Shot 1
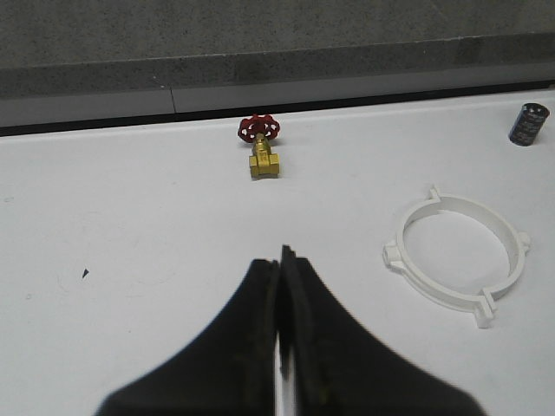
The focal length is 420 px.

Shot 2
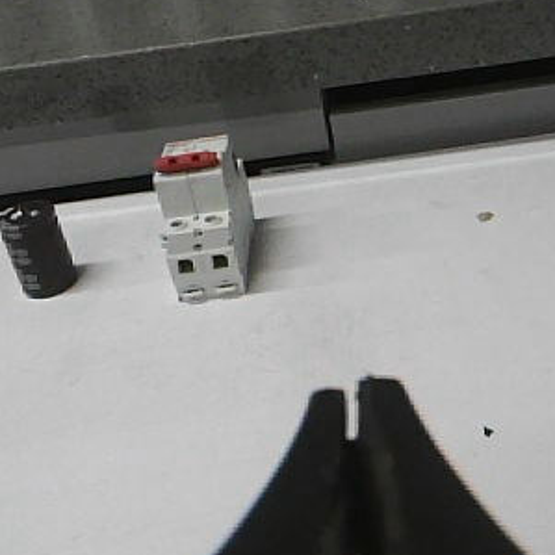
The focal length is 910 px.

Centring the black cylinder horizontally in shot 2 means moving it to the right.
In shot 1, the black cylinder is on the right.
